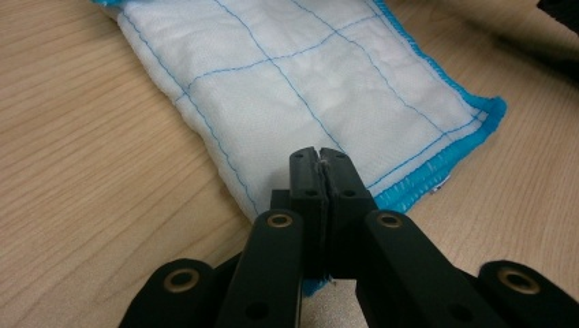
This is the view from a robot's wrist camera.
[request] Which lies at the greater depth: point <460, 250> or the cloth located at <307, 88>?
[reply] the cloth located at <307, 88>
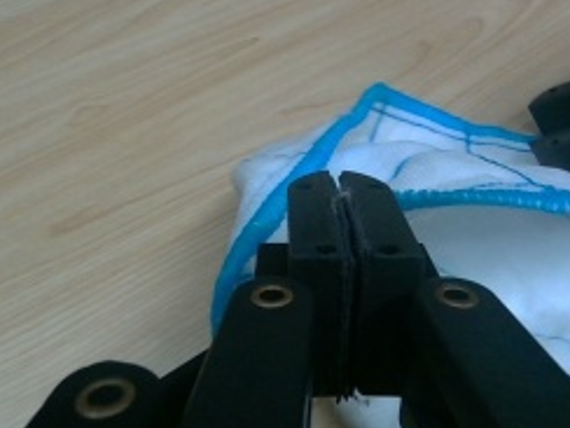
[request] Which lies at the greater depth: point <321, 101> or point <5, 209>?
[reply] point <321, 101>
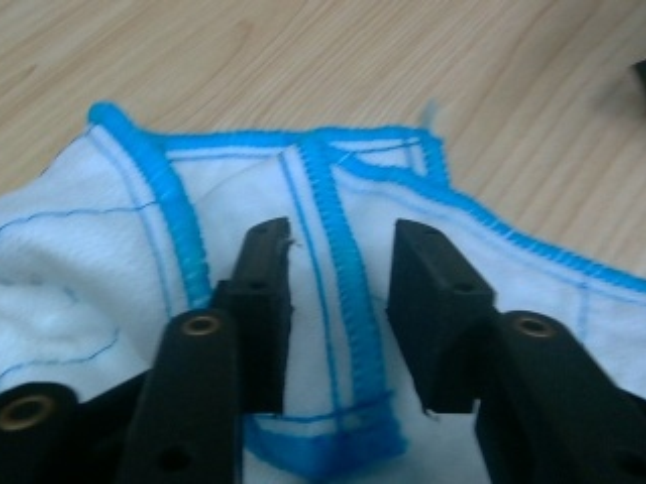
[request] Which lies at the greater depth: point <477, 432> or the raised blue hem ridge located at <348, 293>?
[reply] the raised blue hem ridge located at <348, 293>
